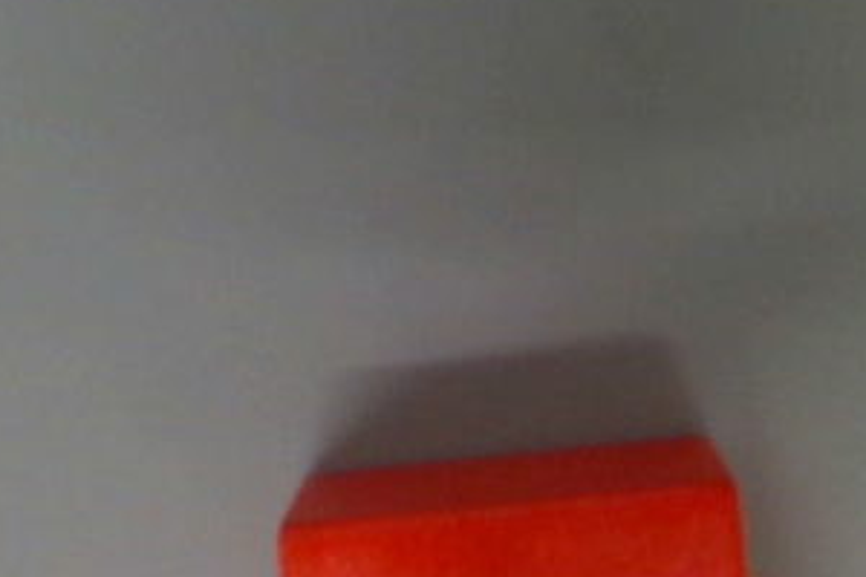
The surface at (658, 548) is 1.9 cm above the tabletop.
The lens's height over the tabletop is 18.5 cm.
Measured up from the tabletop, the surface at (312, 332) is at 0.0 cm.
